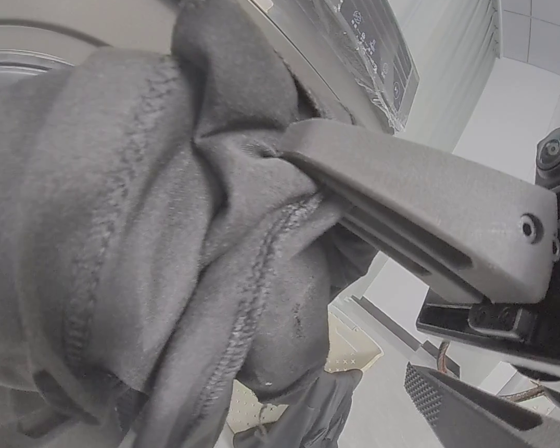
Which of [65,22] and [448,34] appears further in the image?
[448,34]

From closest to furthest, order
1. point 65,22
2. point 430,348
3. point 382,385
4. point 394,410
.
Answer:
point 65,22 → point 394,410 → point 382,385 → point 430,348

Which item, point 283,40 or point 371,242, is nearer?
point 371,242

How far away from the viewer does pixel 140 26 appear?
0.400 feet

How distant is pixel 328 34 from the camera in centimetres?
18.6

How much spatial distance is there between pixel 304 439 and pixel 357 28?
26.74 inches

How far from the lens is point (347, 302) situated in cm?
236.5

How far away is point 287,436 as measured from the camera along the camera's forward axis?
1.541 ft

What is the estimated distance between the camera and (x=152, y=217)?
49 mm

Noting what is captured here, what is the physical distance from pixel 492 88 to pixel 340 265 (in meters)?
3.068

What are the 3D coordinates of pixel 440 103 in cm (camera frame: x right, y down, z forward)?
(108.0, -81.5, 157.6)

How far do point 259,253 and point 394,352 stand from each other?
2.172m

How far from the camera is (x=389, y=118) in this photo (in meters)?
0.284

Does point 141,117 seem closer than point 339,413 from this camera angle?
Yes

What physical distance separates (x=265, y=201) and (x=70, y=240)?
1.51 inches

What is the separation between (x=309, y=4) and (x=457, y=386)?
23.2 cm

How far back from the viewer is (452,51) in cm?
136.9

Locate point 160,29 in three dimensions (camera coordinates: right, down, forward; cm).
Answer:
(-6.9, -11.4, 12.9)

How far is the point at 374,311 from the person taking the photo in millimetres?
2335

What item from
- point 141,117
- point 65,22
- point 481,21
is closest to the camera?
point 141,117

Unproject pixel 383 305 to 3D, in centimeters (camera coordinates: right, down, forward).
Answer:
(94.9, 73.7, 231.4)

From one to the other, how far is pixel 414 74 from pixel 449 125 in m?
2.038

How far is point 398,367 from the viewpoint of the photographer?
1596mm
